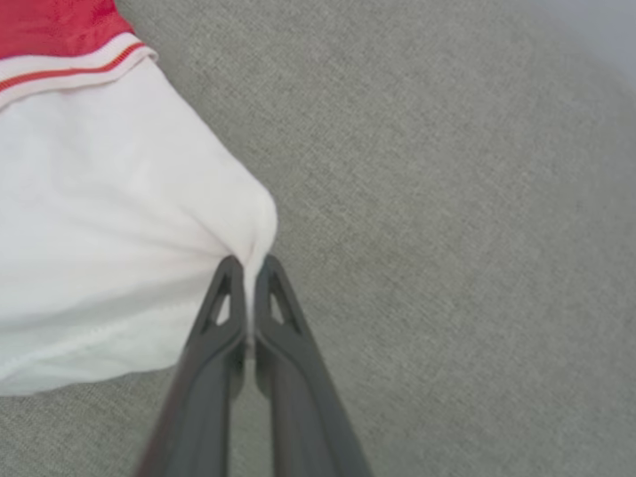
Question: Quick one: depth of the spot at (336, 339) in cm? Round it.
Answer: 19 cm.

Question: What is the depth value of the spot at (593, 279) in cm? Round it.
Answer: 26 cm.

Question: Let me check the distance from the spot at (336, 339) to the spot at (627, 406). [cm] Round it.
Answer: 17 cm.

